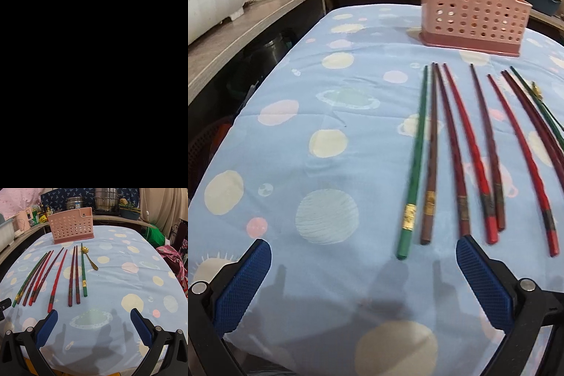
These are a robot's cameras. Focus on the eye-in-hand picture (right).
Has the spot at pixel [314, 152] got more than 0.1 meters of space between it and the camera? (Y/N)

Y

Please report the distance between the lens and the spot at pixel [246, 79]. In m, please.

~0.515 meters

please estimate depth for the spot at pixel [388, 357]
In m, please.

~0.114 meters

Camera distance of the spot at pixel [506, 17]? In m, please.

~0.234 meters

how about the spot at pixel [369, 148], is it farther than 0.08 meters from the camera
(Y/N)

Y

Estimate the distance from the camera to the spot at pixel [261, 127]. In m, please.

~0.216 meters

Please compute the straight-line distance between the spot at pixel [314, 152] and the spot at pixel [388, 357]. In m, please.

~0.172 meters

